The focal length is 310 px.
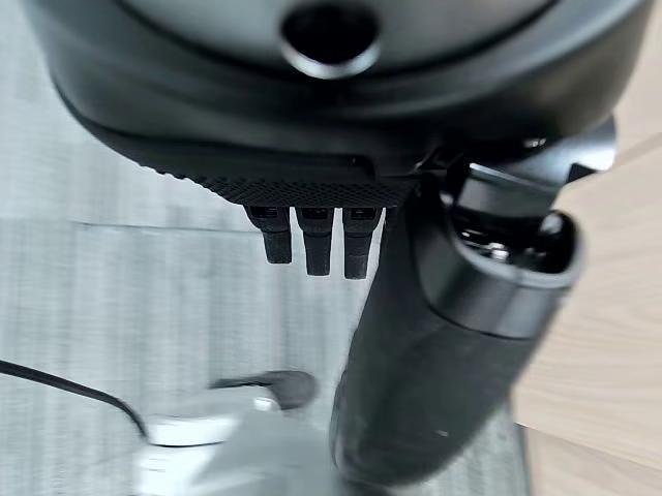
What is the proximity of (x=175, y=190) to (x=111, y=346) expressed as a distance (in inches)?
11.30

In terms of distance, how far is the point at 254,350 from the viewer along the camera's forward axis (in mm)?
567

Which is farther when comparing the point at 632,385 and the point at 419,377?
the point at 632,385

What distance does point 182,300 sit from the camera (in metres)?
0.554

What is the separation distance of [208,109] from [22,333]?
0.673 meters

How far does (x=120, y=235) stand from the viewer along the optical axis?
0.547 m

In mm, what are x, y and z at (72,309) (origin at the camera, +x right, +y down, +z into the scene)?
(-446, 79, 513)

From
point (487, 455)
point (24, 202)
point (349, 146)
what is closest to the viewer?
point (349, 146)

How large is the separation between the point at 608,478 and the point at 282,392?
21.19 inches

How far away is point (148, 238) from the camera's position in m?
0.557

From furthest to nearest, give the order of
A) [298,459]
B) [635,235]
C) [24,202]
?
[24,202]
[635,235]
[298,459]

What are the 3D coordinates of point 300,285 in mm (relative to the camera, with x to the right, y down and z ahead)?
(-88, 48, 606)

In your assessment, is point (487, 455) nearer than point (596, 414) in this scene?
No

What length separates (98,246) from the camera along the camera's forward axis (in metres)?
0.536

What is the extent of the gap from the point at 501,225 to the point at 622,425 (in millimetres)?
599

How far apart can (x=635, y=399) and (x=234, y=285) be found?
64.6 centimetres

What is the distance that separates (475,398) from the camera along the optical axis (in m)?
0.066

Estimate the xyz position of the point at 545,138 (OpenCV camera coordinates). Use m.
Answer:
(0.033, -0.020, 0.052)

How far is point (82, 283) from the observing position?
0.522 m

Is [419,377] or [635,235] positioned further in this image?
[635,235]

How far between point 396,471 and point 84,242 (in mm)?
646

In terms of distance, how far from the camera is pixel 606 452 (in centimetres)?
48.5

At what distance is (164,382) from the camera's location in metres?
0.528
